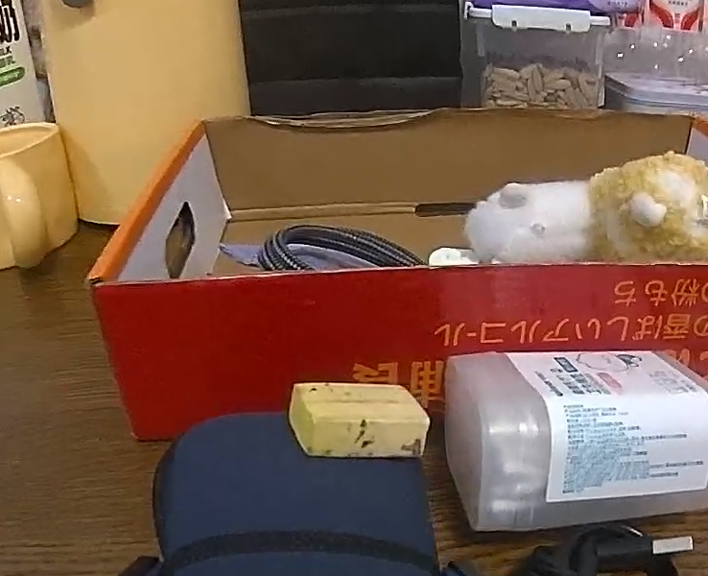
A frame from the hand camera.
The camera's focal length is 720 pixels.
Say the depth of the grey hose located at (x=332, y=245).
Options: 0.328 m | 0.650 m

0.328 m

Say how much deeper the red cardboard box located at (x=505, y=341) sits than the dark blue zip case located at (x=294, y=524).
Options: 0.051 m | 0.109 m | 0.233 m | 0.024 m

0.109 m

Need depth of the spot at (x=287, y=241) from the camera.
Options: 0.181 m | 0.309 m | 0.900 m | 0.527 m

0.309 m

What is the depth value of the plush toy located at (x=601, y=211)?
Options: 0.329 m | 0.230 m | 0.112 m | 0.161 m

0.329 m

